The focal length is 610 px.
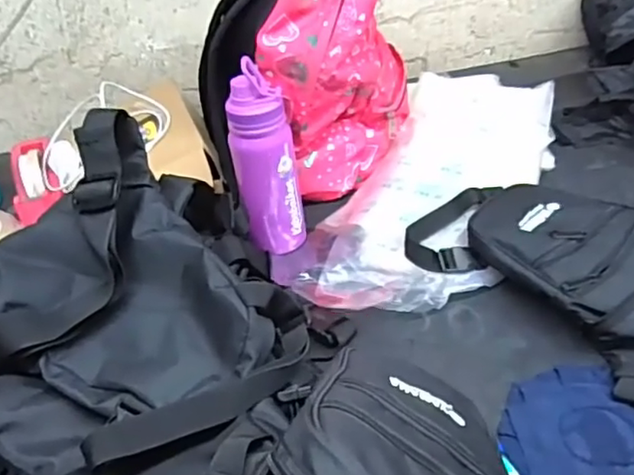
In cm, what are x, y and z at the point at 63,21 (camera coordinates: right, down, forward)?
(-44.9, -38.2, 109.7)

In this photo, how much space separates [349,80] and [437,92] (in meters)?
0.268

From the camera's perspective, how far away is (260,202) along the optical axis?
79.1 cm

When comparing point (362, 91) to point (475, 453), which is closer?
point (475, 453)

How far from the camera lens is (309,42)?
0.733 metres

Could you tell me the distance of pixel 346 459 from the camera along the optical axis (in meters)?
0.304

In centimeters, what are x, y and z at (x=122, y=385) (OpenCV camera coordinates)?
(-15.4, 11.8, 48.0)

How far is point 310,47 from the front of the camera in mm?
734

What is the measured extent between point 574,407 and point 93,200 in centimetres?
48.1

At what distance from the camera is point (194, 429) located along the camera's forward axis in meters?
0.448

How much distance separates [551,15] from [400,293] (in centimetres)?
85.2

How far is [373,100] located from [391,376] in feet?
1.617

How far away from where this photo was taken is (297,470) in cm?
30.7

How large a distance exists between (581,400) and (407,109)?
0.531 meters

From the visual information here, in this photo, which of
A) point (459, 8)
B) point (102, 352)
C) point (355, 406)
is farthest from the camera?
point (459, 8)

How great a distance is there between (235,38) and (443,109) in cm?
33.9

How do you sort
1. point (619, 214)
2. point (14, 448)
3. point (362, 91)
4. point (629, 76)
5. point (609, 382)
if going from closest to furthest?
point (14, 448) → point (609, 382) → point (619, 214) → point (362, 91) → point (629, 76)

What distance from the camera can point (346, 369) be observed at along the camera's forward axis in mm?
438

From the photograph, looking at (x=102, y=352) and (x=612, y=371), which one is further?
(x=612, y=371)

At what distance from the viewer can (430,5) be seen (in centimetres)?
121.0

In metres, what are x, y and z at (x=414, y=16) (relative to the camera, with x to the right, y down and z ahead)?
(0.193, -0.437, 1.215)

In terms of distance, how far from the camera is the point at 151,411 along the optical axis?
448 millimetres

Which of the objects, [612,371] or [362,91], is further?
[362,91]
